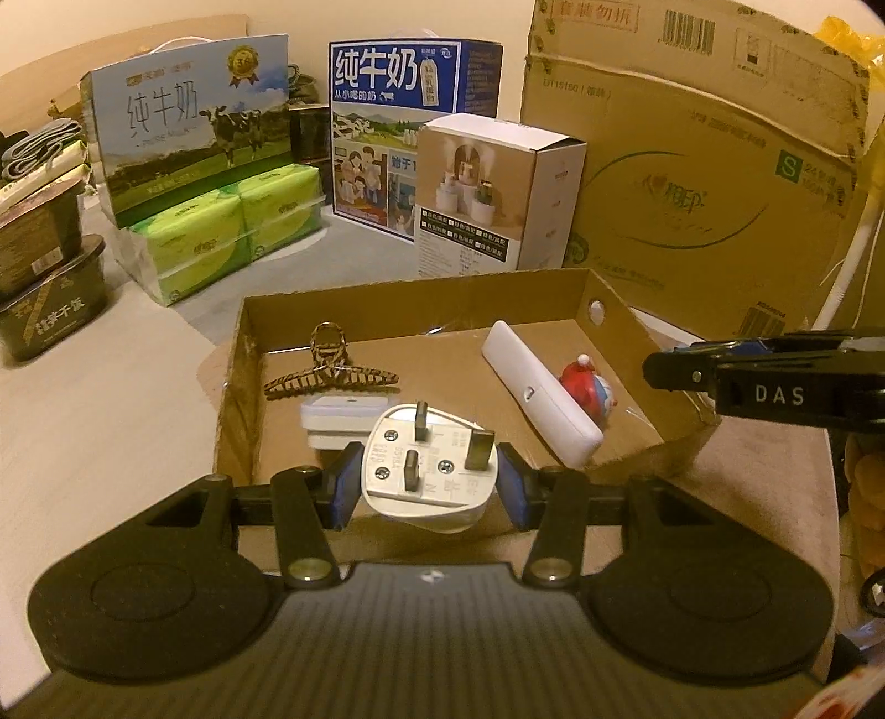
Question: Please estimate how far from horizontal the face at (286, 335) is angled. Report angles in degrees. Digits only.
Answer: 89

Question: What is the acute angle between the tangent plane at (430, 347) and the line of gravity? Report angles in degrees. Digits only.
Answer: 87

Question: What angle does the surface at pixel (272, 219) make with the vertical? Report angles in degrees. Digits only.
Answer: 1

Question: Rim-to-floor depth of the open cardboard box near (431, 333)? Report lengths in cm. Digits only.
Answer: 6.1

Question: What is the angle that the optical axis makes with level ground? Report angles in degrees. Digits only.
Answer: 42

